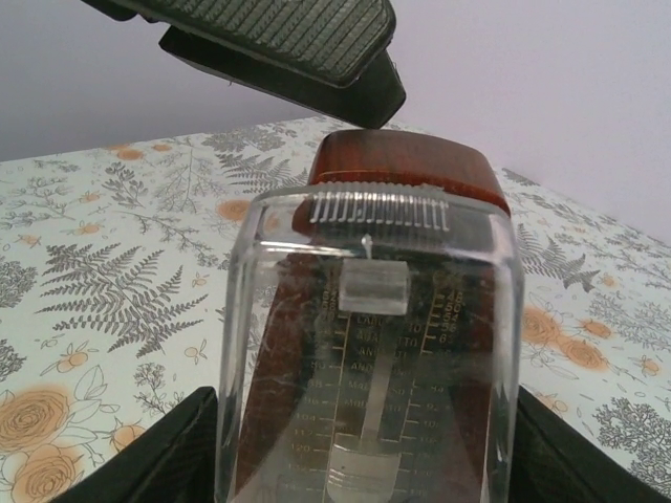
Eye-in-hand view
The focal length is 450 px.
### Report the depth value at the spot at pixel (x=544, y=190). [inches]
It's about 22.5 inches away.

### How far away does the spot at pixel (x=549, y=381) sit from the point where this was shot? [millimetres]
Approximately 303 millimetres.

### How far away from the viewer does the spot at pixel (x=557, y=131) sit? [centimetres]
It's 55.1 centimetres away.

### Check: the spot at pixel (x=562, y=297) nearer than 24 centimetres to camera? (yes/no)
No.

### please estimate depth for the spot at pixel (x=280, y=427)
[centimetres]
Depth: 7.2 centimetres.

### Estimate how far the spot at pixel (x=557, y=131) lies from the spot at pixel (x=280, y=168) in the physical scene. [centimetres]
Just about 34.7 centimetres.

